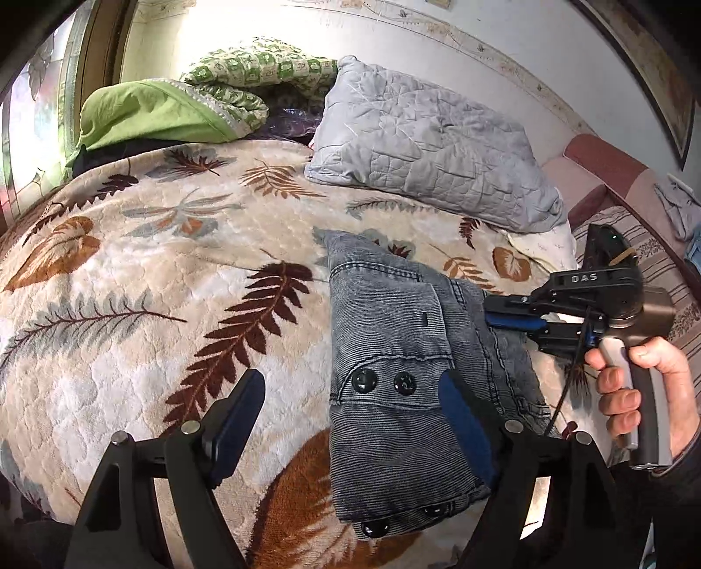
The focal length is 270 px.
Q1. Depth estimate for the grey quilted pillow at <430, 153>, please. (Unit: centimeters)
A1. 45 cm

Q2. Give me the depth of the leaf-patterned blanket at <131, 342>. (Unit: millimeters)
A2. 152 mm

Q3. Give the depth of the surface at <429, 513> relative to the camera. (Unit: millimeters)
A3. 98 mm

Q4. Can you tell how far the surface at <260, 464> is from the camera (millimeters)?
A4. 134 mm

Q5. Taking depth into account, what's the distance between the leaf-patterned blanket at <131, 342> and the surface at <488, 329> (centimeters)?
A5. 29 cm

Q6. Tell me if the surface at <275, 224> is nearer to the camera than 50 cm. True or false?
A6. True

